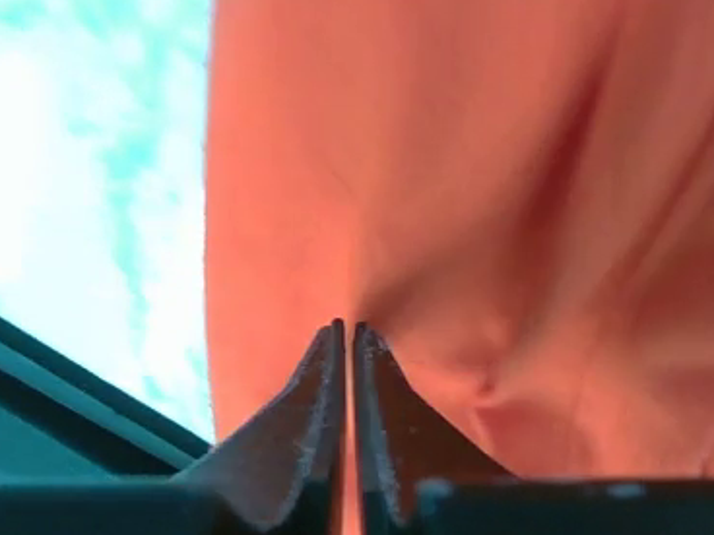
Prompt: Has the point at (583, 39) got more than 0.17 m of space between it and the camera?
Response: Nope.

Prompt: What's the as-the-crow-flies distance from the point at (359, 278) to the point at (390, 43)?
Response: Approximately 0.051 m.

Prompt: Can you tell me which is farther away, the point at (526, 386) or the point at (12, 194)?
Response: The point at (12, 194).

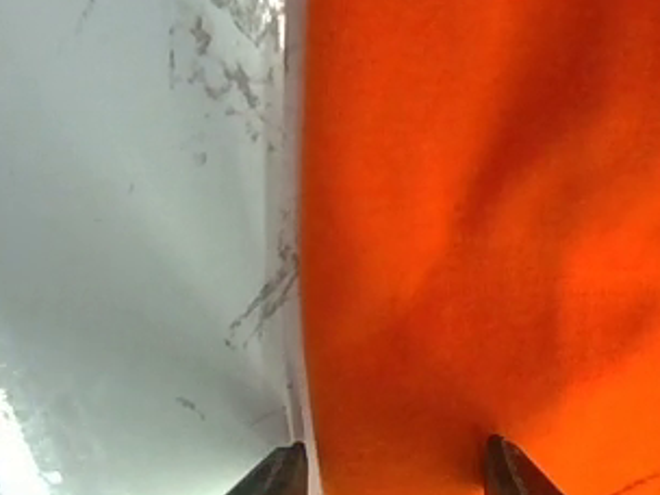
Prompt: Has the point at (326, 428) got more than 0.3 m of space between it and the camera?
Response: Nope.

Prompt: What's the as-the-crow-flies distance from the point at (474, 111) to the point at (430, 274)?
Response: Approximately 0.025 m.

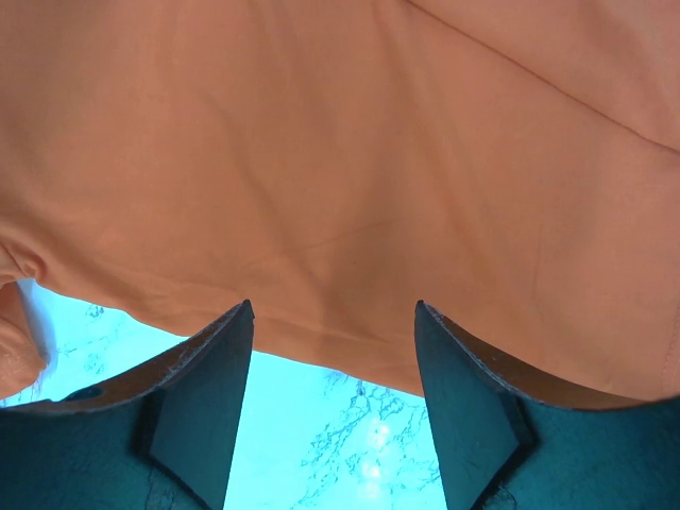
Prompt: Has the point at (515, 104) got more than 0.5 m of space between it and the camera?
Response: Nope.

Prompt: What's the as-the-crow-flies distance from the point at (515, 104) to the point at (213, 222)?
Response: Approximately 0.180 m.

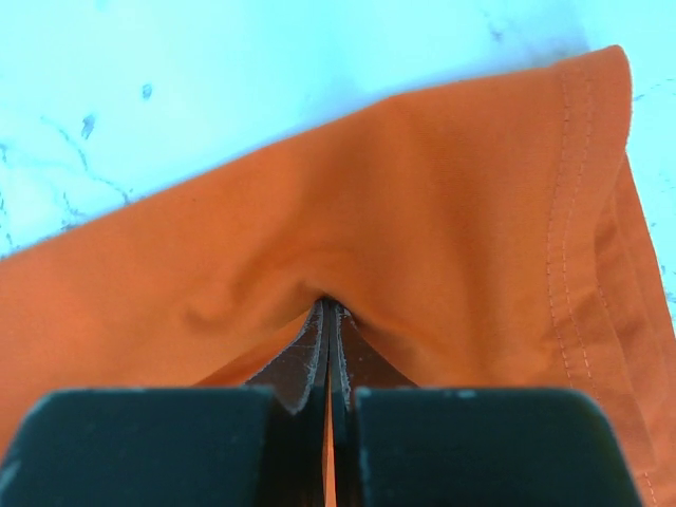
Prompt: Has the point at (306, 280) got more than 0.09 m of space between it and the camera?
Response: Yep.

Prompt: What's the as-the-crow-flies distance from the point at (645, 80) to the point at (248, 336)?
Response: Approximately 0.160 m.

